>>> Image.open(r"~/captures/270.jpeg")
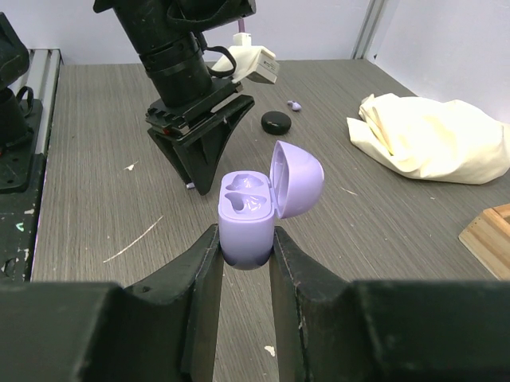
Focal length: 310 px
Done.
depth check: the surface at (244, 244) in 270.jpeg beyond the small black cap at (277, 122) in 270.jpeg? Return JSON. {"answer": false}
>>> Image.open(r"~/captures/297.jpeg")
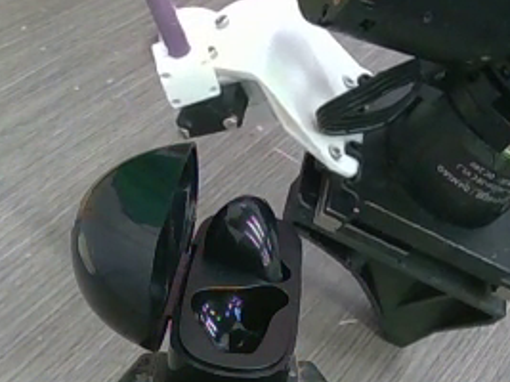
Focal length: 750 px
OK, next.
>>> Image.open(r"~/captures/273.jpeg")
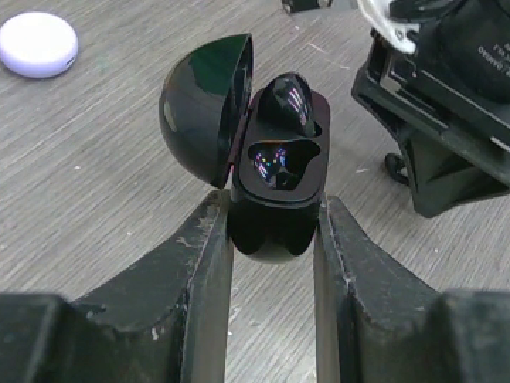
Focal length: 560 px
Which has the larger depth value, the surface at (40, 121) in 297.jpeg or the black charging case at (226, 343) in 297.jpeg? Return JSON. {"answer": "surface at (40, 121) in 297.jpeg"}
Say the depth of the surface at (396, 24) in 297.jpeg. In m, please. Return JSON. {"answer_m": 0.204}
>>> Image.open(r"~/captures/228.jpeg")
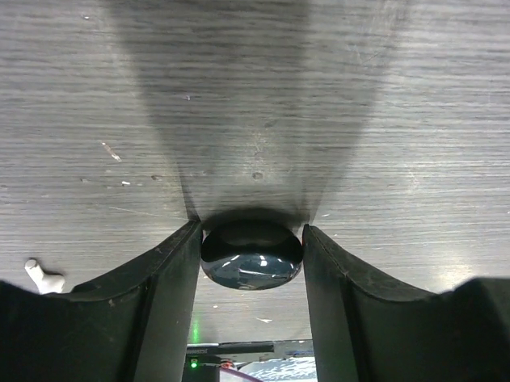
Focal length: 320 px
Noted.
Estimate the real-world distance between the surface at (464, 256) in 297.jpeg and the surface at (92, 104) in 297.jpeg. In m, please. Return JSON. {"answer_m": 0.236}
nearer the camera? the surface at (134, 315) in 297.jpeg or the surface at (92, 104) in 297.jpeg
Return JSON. {"answer": "surface at (134, 315) in 297.jpeg"}
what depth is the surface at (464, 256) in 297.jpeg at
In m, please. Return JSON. {"answer_m": 0.279}
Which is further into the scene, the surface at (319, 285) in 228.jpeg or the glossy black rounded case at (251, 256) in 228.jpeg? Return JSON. {"answer": "glossy black rounded case at (251, 256) in 228.jpeg"}
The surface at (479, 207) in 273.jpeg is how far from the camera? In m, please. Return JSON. {"answer_m": 0.379}
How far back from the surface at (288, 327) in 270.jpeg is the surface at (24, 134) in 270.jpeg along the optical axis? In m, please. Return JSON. {"answer_m": 0.326}
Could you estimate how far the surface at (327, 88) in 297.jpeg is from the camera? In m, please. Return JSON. {"answer_m": 0.290}
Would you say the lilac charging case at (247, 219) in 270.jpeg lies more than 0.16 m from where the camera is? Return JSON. {"answer": false}
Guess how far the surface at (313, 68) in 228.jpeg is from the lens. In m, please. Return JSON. {"answer_m": 0.084}
